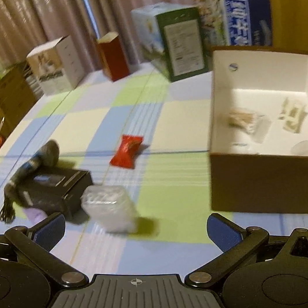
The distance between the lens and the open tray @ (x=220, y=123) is 41.7 cm.
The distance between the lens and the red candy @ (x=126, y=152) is 39.2 cm.
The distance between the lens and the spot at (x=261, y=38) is 45.4 cm.
